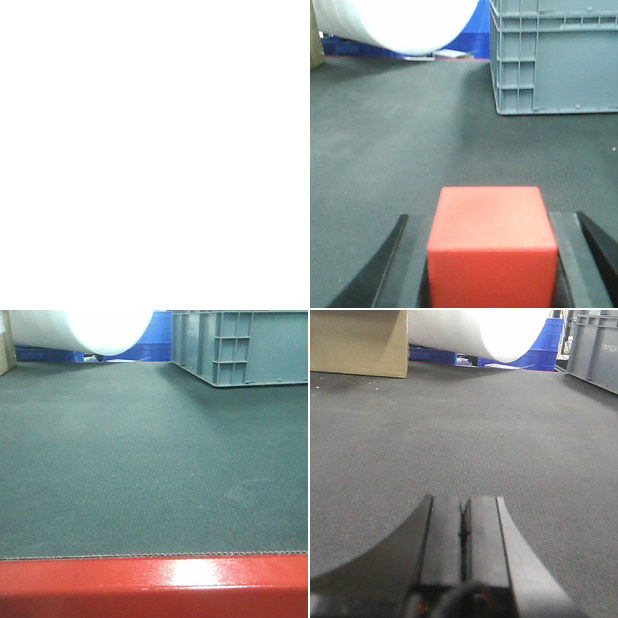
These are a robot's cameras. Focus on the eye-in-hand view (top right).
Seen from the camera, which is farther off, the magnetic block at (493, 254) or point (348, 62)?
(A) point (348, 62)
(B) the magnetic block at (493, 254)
(A) point (348, 62)
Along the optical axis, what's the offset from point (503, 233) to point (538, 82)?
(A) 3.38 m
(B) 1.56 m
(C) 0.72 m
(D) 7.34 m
(C) 0.72 m
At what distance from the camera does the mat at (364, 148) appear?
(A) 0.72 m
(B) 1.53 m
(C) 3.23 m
(A) 0.72 m
